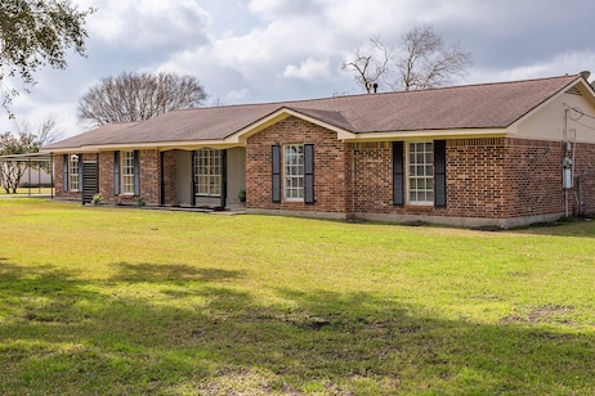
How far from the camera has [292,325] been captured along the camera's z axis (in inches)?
274

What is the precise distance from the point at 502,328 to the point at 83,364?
156 inches

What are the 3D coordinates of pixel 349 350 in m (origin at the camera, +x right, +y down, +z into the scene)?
(0.47, 1.37, 6.11)

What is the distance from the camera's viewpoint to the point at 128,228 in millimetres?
17463

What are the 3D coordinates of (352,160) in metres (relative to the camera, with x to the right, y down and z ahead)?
(1.59, -1.11, 19.54)

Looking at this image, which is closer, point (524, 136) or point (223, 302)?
point (223, 302)

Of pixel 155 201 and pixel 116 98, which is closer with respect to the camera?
pixel 155 201

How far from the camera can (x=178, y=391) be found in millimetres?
5074

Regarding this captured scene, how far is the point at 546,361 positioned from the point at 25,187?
48.6m

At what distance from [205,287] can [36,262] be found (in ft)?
12.5

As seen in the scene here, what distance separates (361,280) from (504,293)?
199 centimetres

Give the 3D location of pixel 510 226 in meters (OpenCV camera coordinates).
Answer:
(5.42, 0.73, 17.19)

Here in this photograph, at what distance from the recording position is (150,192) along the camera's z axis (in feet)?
84.7

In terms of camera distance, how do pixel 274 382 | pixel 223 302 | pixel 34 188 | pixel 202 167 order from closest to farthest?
pixel 274 382 → pixel 223 302 → pixel 202 167 → pixel 34 188

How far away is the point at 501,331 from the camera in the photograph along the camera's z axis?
6621 mm

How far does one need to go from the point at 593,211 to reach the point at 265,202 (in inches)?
409

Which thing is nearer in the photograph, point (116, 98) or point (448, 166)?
point (448, 166)

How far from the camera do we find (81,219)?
20197mm

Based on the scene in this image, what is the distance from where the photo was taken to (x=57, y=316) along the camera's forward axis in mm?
7372

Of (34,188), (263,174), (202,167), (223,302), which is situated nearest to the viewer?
(223,302)

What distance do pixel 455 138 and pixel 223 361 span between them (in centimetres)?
1307

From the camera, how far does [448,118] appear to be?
59.1ft

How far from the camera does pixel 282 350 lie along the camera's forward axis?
6.11m
